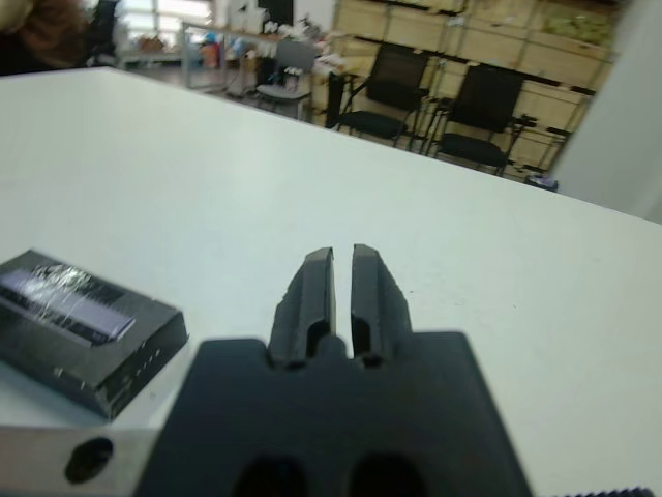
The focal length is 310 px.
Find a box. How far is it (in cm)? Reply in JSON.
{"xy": [93, 339], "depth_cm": 14.6}
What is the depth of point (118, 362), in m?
0.139
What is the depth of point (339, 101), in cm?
214.0
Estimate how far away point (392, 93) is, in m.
2.161
